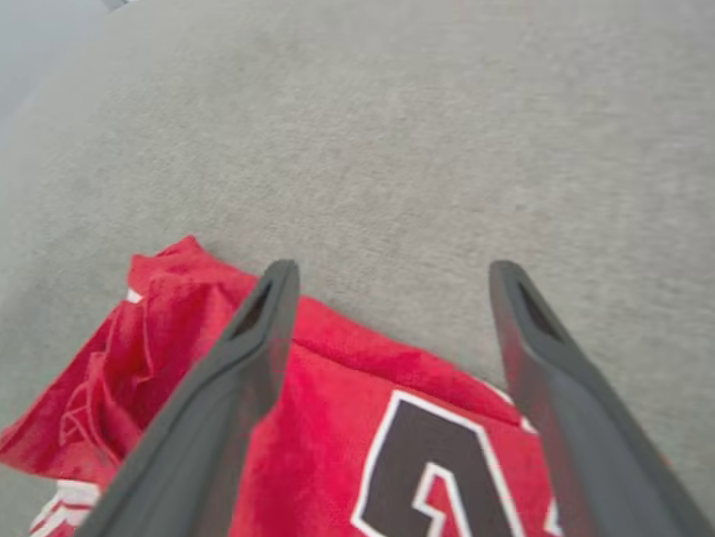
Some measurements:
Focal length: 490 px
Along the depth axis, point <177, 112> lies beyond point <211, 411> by 293 mm.
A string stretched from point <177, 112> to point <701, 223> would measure 346 mm.
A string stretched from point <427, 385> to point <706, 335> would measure 97 mm.
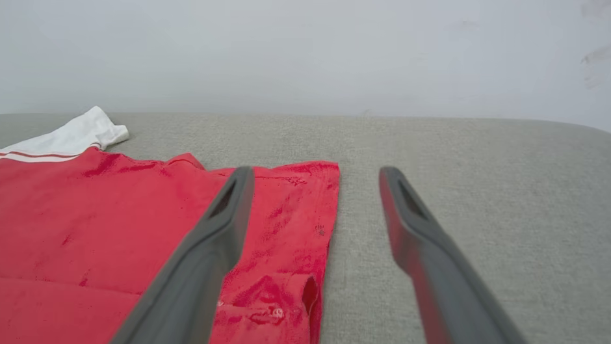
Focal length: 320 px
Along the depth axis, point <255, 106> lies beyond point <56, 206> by 310 mm.
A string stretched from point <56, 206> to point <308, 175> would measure 240 mm.
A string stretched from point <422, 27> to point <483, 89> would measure 151 mm.
